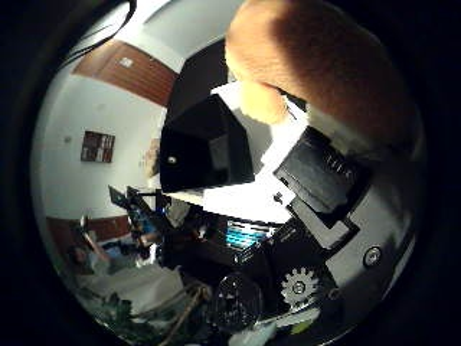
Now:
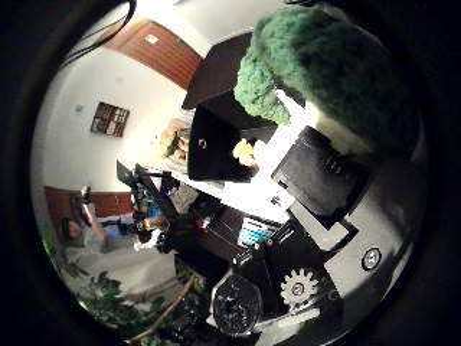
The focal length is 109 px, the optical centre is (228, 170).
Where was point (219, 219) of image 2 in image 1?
[214, 228]
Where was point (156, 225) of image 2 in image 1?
[152, 241]
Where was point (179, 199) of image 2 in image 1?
[173, 214]
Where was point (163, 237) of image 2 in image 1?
[161, 251]
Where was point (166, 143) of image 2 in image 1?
[150, 163]
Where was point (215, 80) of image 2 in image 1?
[191, 94]
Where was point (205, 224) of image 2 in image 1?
[201, 234]
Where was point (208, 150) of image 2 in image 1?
[179, 163]
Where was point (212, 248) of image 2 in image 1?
[214, 257]
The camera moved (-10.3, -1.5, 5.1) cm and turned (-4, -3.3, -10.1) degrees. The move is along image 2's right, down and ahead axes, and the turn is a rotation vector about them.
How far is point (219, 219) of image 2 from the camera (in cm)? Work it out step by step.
Same point in image 1: (214, 228)
Lens distortion: too large to triangulate
Estimated depth ~ 137.7 cm
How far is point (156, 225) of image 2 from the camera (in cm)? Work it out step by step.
Same point in image 1: (152, 241)
Lens distortion: too large to triangulate
Estimated depth ~ 62.8 cm
